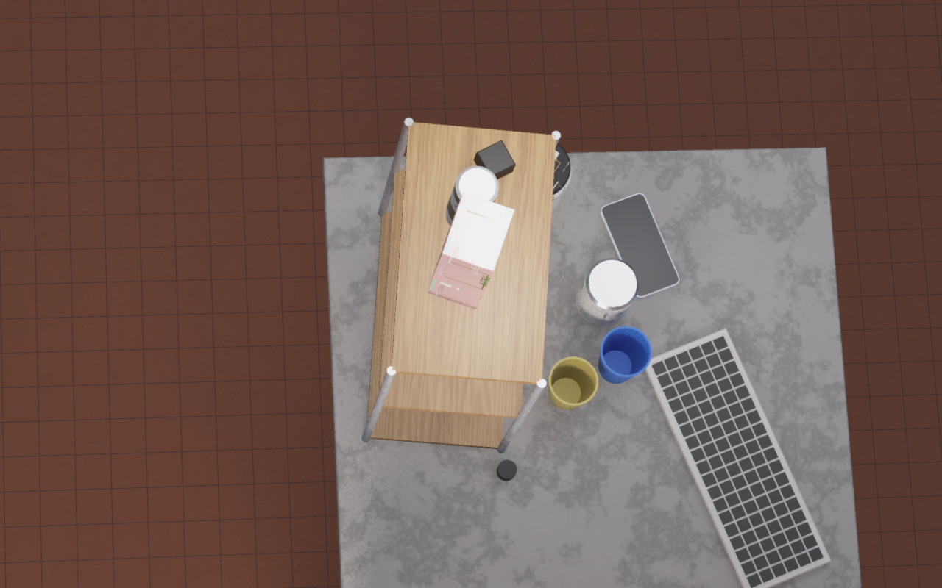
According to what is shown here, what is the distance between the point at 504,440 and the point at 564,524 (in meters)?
0.159

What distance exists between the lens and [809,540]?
14.106ft

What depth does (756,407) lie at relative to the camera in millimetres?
4339

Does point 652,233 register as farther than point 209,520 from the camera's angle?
No

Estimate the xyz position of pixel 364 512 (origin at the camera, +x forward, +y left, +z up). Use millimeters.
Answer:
(4261, 146, -300)

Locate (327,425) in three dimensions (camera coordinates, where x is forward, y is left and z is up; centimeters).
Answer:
(518.9, 23.9, -21.9)

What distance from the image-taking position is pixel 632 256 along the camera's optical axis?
437.8 centimetres

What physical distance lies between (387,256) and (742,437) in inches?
21.88

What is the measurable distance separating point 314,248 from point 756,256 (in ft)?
3.553

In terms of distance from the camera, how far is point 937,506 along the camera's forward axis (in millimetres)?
5266

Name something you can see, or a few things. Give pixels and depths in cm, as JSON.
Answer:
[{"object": "phone", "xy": [640, 243], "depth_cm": 438.4}, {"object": "can", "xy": [606, 292], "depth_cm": 425.6}]

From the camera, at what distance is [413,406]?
4070 mm

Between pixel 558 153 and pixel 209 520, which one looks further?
pixel 209 520

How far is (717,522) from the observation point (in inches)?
169.08

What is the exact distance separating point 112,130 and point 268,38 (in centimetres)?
31.4

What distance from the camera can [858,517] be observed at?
5.247 meters

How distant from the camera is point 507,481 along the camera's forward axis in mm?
4291

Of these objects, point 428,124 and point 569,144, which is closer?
point 428,124
